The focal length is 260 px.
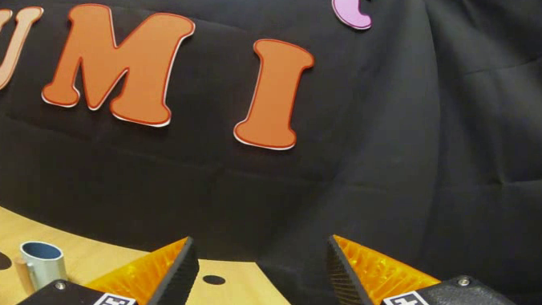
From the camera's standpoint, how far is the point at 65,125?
1.612 feet

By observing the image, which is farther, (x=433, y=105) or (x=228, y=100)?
(x=433, y=105)

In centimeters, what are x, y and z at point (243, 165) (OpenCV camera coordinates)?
(-6.7, 3.7, 62.7)

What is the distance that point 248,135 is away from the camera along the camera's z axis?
0.616 meters

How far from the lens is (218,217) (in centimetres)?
63.6

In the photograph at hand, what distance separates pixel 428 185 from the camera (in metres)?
0.757

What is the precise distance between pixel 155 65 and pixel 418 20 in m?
0.898

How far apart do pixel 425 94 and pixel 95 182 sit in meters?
1.021

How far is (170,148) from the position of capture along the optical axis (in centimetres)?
57.4

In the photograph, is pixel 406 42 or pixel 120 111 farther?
pixel 406 42

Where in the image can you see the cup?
(42, 263)

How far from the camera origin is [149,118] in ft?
1.790

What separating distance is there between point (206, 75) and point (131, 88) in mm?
186

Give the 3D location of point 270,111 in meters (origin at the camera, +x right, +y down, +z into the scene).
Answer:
(-0.001, -0.112, 0.623)

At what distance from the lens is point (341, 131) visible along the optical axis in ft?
2.248

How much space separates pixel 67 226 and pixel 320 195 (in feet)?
2.383

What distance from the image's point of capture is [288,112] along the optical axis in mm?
636

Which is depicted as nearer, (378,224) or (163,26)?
(163,26)
